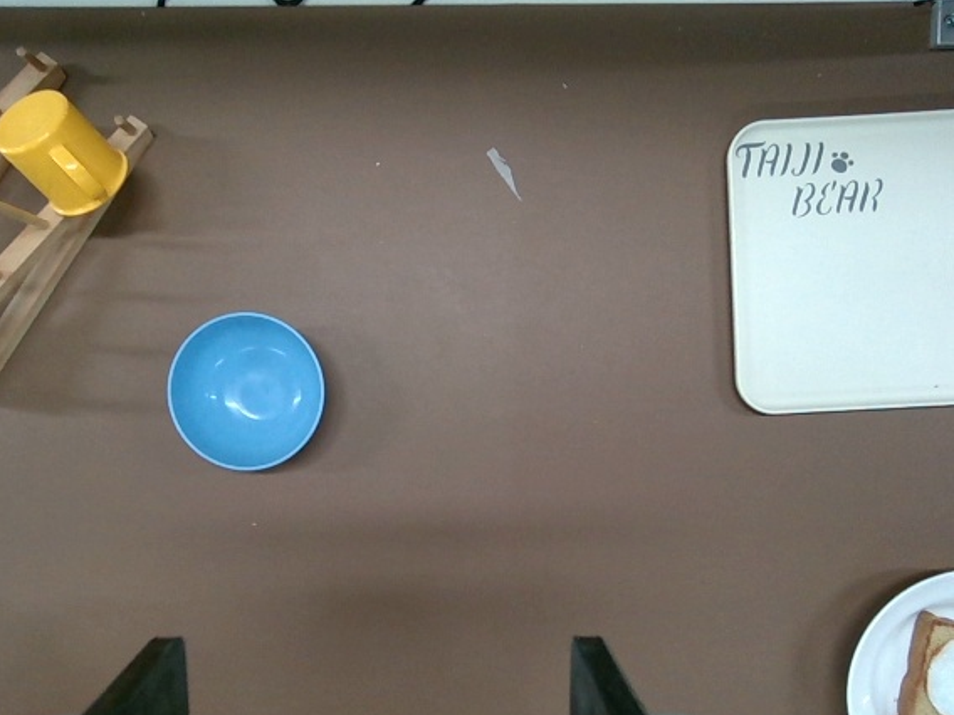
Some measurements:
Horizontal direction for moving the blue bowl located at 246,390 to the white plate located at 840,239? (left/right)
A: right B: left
A

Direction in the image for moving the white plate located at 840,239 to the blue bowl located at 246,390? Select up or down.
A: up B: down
B

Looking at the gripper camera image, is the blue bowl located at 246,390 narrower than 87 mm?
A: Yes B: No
B

